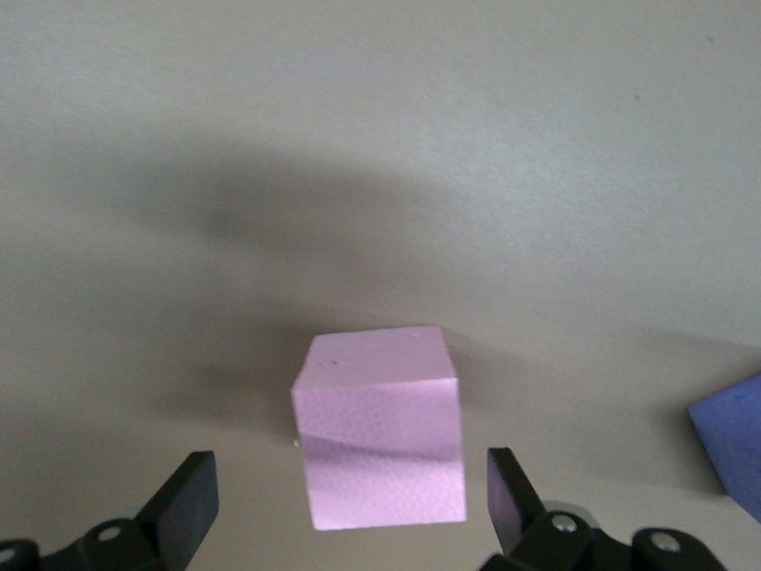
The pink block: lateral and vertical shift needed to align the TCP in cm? 0.8 cm to the right and 1.7 cm up.
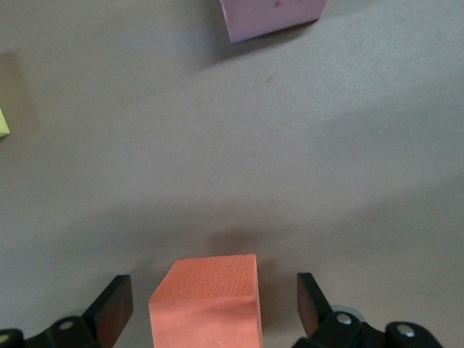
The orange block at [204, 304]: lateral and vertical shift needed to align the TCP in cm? 0.5 cm to the left and 0.7 cm down.
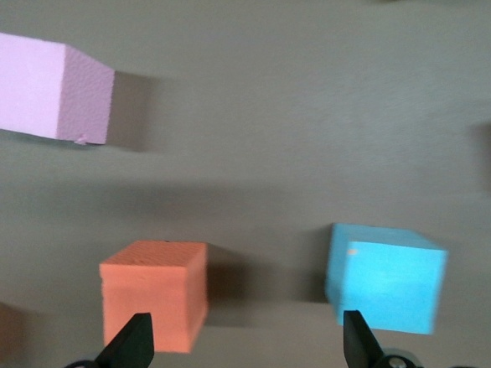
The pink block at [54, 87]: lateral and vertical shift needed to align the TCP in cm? 12.4 cm to the left and 12.4 cm up.
